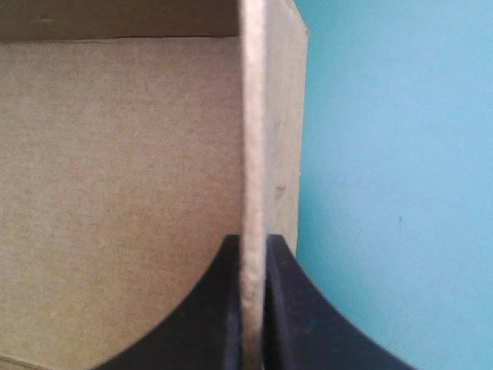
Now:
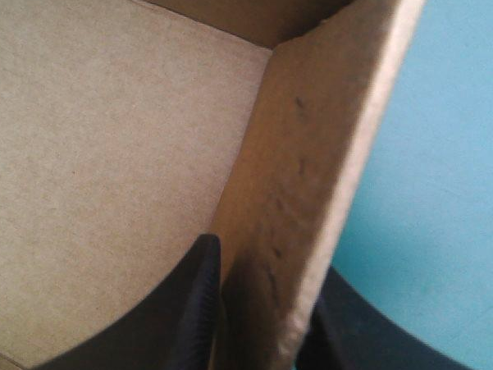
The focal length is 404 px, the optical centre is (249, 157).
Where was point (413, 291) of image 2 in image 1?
hidden
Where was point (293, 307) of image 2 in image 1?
moved
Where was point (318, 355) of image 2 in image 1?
on the gripper
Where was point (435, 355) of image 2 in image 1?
on the gripper
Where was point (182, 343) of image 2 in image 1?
on the gripper
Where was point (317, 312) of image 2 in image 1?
on the gripper
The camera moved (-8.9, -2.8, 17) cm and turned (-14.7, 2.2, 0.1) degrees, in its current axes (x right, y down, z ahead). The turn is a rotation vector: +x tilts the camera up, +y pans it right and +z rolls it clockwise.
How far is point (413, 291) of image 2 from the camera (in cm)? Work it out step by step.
In image 1: hidden, so can't triangulate
Estimated depth: about 16.3 cm
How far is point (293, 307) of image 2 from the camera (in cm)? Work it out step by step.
In image 1: it moved, so can't triangulate
Estimated depth: about 7.6 cm
